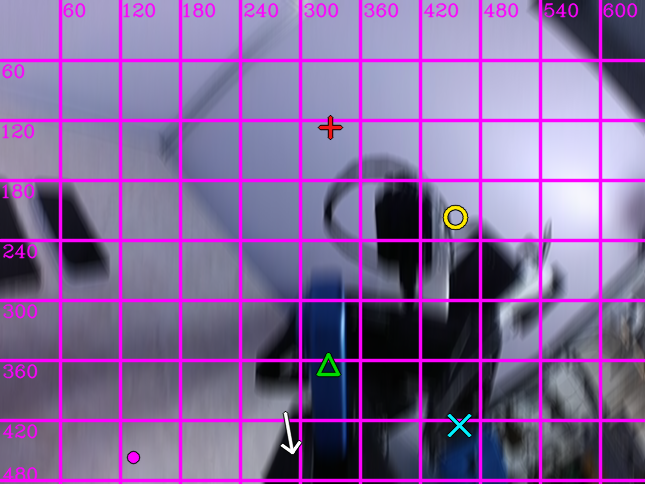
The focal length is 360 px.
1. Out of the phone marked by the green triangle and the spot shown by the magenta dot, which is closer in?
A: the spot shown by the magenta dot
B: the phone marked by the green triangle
B
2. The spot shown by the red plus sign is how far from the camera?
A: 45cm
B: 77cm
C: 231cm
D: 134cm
B
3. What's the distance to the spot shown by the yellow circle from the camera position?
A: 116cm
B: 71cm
B
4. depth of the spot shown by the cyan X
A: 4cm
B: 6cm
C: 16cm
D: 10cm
C
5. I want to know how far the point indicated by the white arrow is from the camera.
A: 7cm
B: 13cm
A
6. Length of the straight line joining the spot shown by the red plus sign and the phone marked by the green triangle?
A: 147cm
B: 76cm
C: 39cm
B
